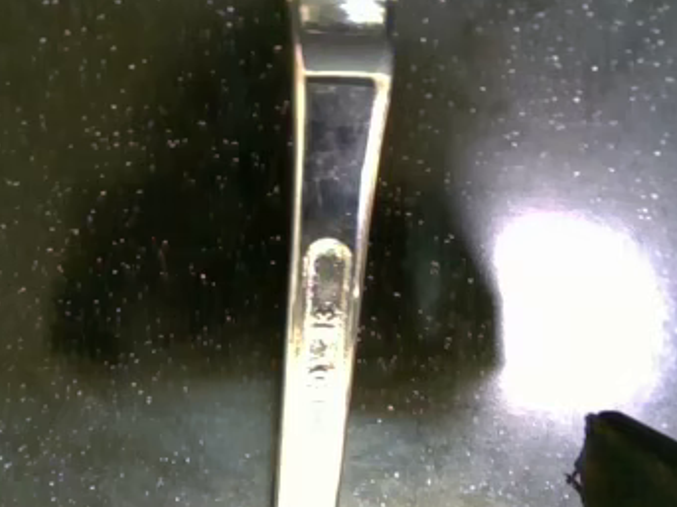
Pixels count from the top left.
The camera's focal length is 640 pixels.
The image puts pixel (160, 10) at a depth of 10.0 cm.
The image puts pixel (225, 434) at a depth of 12.3 cm.
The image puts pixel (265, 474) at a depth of 12.6 cm.
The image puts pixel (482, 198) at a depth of 11.5 cm.
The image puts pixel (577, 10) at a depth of 10.7 cm.
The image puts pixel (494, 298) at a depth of 12.0 cm.
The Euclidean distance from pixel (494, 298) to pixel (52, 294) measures 8.0 cm.
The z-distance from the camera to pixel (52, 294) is 11.2 cm.
